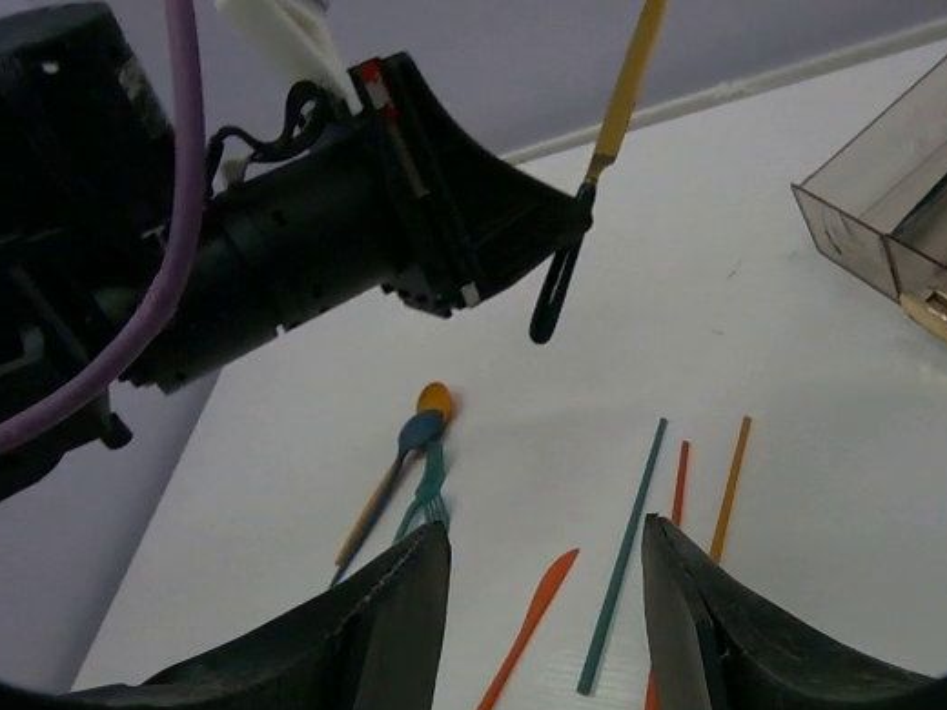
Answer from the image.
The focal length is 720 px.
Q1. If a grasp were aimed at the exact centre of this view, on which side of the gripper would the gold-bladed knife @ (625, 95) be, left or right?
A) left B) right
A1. B

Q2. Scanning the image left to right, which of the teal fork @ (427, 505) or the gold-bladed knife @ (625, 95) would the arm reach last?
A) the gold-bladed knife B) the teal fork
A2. A

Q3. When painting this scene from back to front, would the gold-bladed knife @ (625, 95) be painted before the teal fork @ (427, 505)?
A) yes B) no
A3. B

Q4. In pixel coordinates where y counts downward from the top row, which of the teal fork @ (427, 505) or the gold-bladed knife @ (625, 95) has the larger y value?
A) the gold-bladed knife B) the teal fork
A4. B

